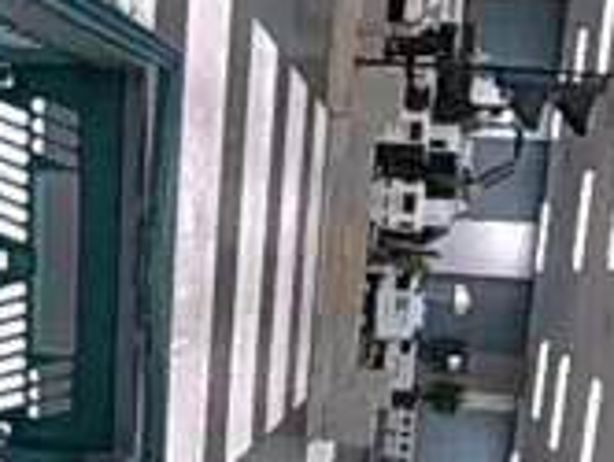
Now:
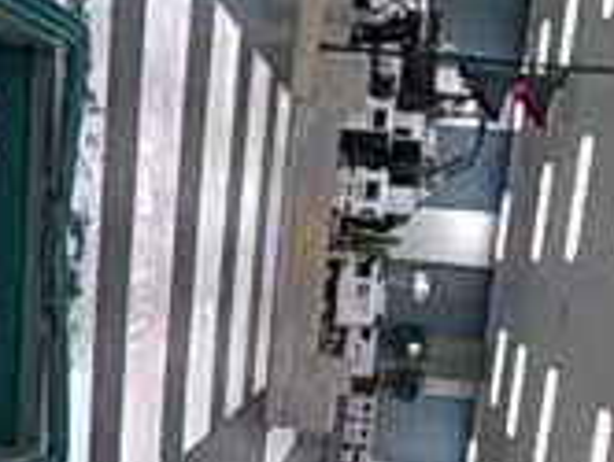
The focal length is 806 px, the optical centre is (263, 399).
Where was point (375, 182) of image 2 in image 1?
[412, 195]
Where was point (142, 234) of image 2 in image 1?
[184, 251]
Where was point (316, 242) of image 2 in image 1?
[354, 255]
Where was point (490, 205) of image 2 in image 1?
[528, 215]
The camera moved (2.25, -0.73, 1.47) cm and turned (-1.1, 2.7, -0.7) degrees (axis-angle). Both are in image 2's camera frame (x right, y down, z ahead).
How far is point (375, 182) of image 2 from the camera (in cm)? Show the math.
Same point in image 1: (412, 195)
Lens distortion: small
Without the rotation = (412, 195) rotated by (1.1, -2.7, 0.7) degrees = (376, 182)
Disparity in x = 376 - 375 = 1 px, too small to triangulate
Depth ~ 903.8 cm
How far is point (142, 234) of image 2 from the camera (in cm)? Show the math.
Same point in image 1: (184, 251)
Lens distortion: small
Without the rotation = (184, 251) rotated by (1.1, -2.7, 0.7) degrees = (147, 233)
Disparity in x = 147 - 142 = 5 px, too small to triangulate
Depth ~ 318.7 cm
